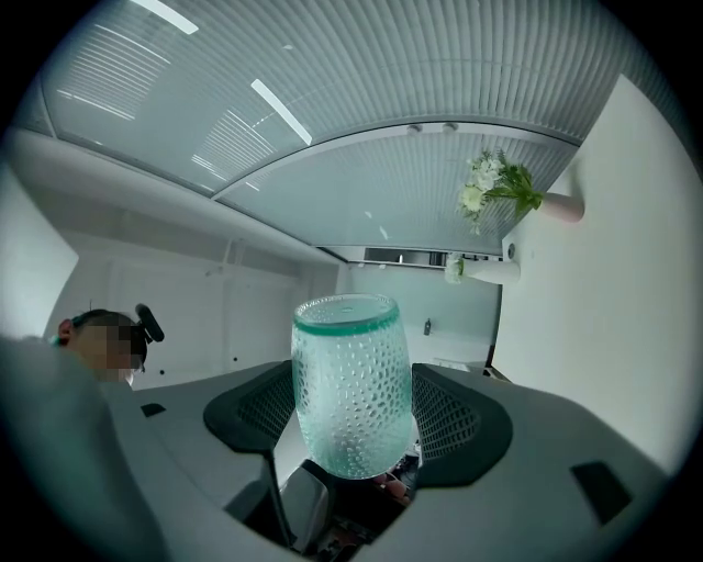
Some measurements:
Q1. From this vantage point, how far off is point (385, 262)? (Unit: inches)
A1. 98.4 in

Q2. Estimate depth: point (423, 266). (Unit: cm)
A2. 226.1 cm

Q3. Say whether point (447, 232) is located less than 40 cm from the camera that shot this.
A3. no

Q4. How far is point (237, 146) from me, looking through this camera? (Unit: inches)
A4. 18.0 in

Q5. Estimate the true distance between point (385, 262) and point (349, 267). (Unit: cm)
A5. 58.8 cm

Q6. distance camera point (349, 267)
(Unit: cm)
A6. 272.4 cm

